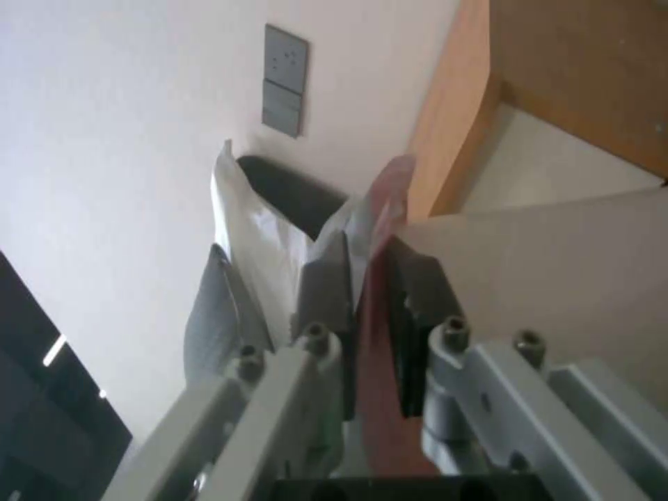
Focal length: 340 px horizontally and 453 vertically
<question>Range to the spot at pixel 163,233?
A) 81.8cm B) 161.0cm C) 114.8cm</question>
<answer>C) 114.8cm</answer>
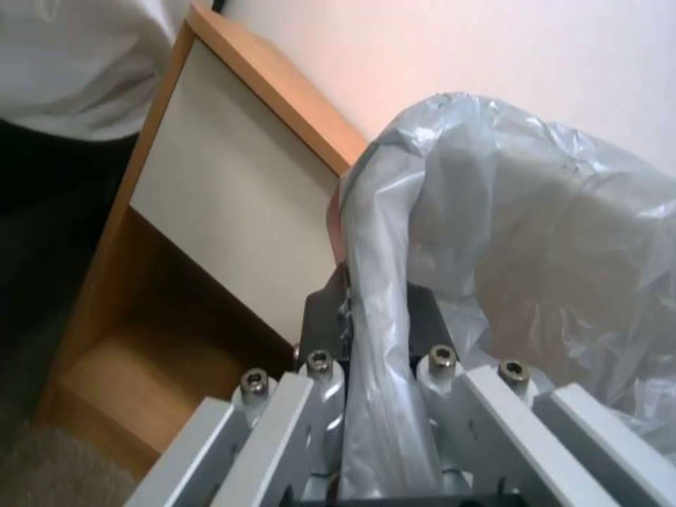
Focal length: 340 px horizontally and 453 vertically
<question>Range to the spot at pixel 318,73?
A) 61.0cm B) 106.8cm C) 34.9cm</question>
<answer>A) 61.0cm</answer>
